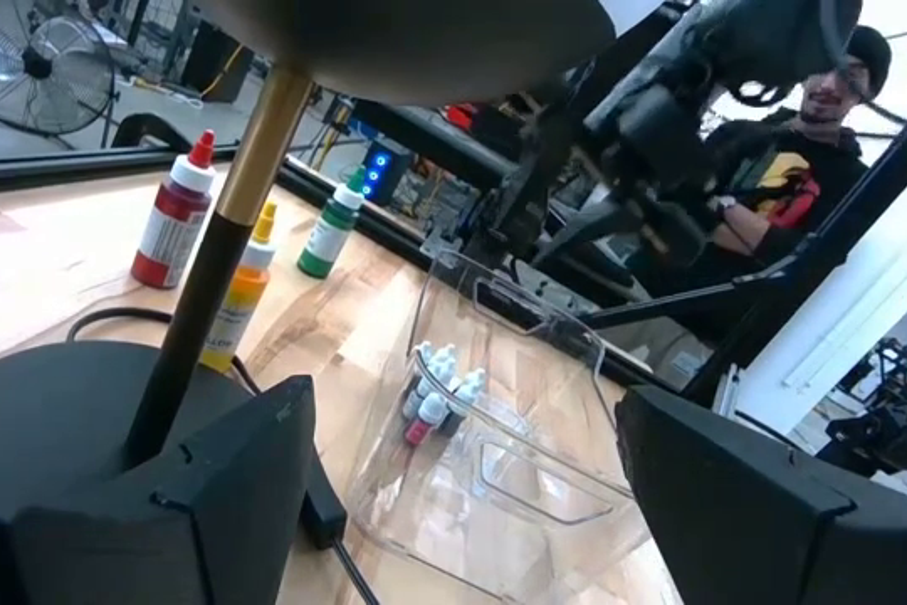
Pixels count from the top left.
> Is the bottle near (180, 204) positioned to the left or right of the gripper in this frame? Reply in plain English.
To bring the tool in line with the bottle near (180, 204), nudge it left.
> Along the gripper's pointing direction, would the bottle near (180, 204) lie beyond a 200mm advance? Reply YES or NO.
YES.
